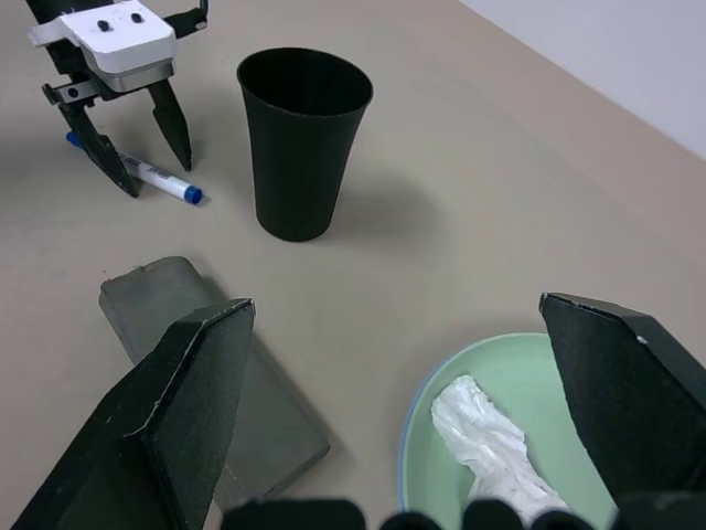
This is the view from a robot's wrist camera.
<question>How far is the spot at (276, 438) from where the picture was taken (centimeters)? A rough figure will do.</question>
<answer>21 cm</answer>
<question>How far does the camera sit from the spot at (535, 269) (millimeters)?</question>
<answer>340 mm</answer>
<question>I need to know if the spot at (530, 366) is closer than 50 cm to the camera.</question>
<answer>yes</answer>
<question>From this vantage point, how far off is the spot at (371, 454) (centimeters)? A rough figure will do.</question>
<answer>23 cm</answer>
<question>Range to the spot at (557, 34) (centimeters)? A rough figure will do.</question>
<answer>58 cm</answer>
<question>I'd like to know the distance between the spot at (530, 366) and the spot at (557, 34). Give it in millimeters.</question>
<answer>516 mm</answer>
